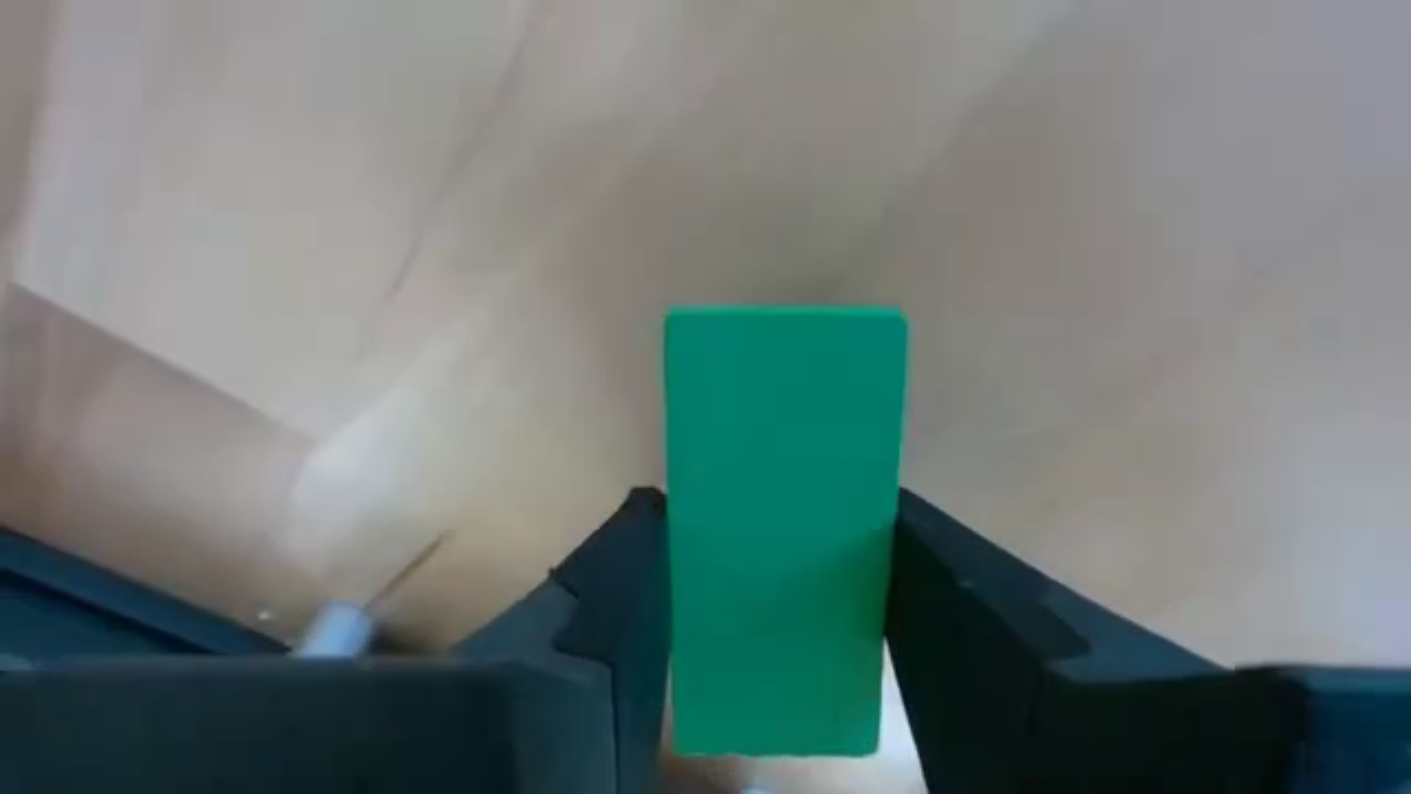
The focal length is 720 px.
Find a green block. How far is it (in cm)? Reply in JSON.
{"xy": [785, 376], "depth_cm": 8.5}
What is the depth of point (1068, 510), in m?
0.12
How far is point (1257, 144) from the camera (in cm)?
8.9
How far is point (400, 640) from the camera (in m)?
0.14
